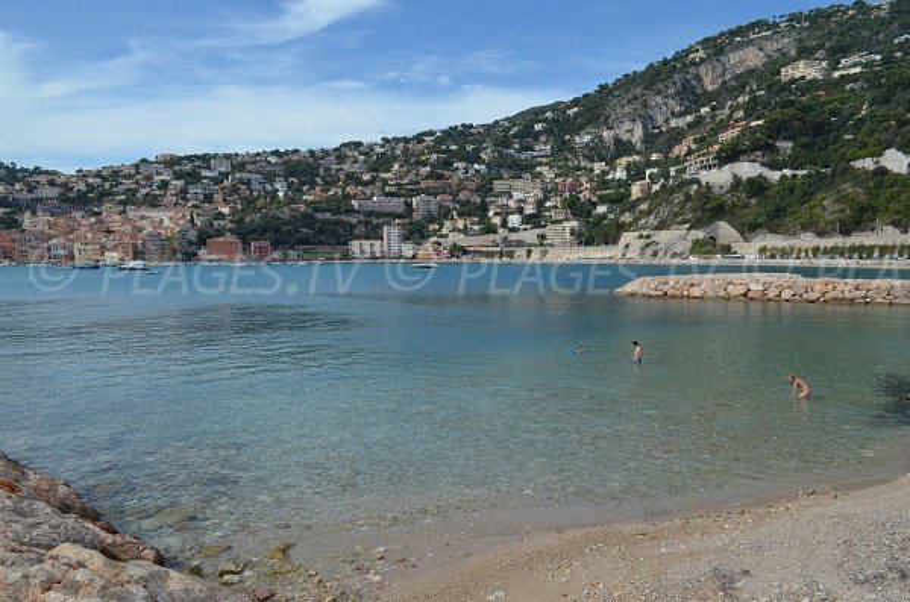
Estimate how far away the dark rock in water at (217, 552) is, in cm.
828.1
